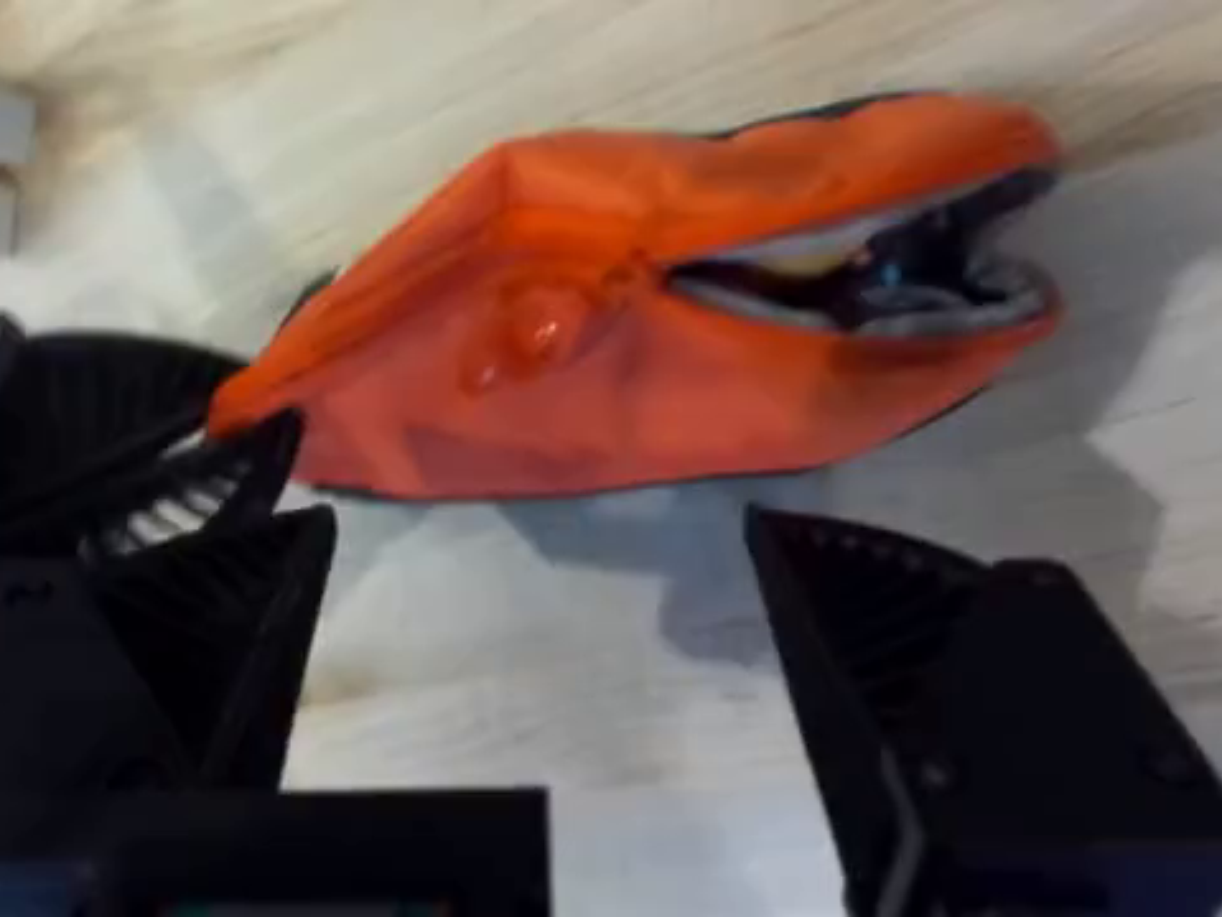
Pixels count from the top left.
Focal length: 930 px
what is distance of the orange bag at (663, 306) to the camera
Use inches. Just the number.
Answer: 7.5
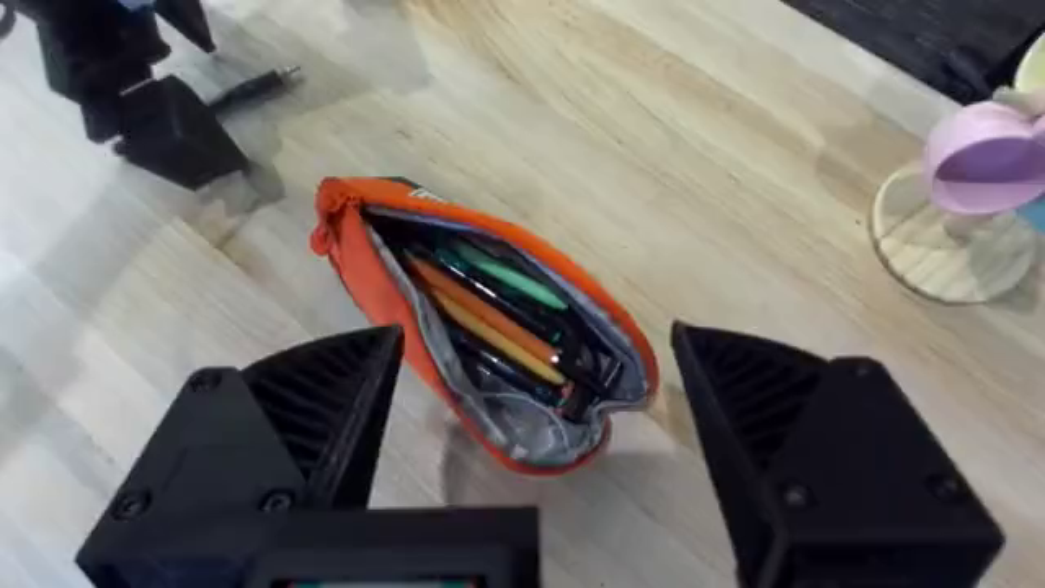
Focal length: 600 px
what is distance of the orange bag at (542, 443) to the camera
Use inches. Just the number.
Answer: 12.4
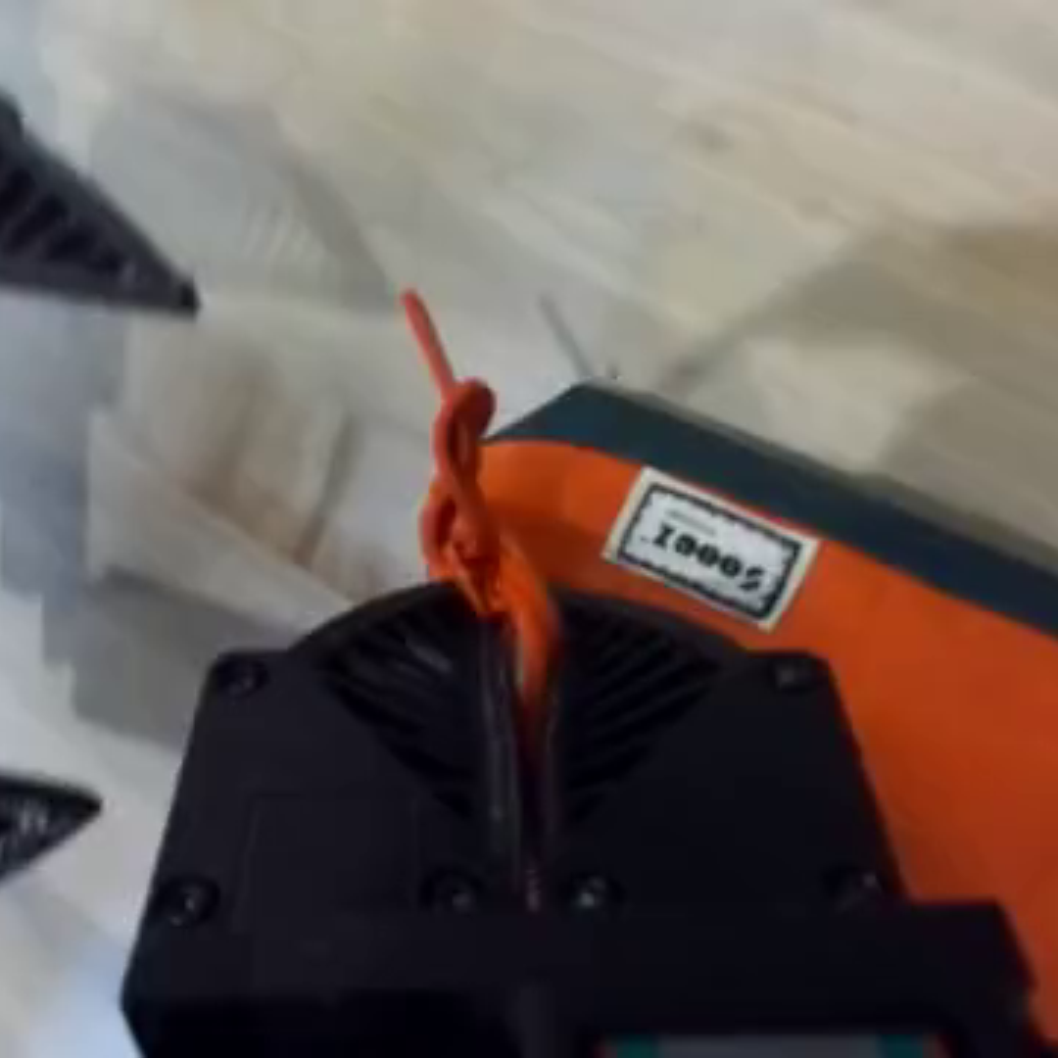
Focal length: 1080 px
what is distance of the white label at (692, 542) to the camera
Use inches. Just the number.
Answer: 8.2
